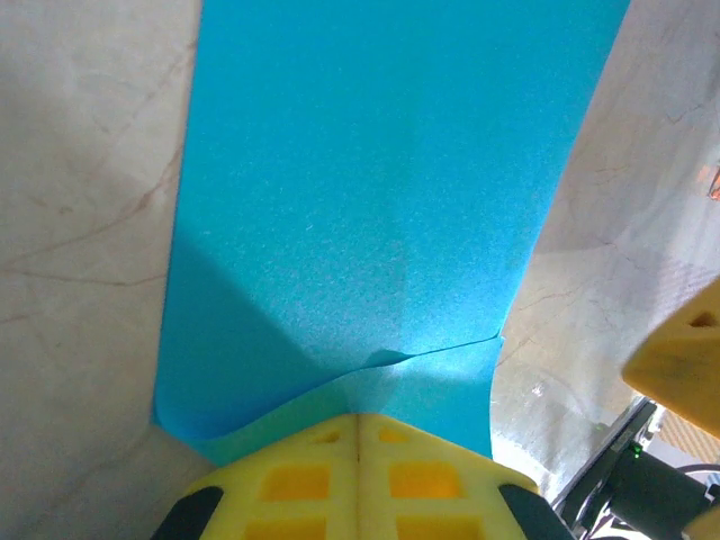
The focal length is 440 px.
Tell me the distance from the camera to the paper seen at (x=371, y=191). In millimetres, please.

72 mm

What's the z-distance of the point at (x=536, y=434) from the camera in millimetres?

198 mm

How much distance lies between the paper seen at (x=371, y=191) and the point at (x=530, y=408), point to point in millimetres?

144 mm

